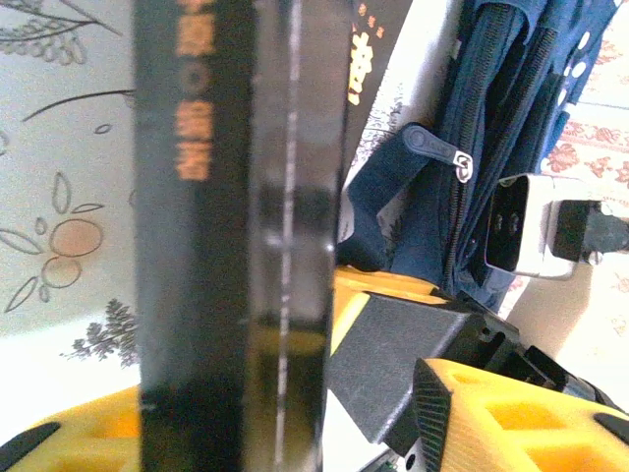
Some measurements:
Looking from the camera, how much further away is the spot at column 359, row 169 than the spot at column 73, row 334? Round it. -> approximately 9 cm
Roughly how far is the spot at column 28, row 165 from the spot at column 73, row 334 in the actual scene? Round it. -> approximately 5 cm
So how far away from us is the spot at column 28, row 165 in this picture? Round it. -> approximately 9 cm
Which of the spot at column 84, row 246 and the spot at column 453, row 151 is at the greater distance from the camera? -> the spot at column 453, row 151
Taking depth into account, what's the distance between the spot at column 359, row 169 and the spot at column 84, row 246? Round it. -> approximately 14 cm
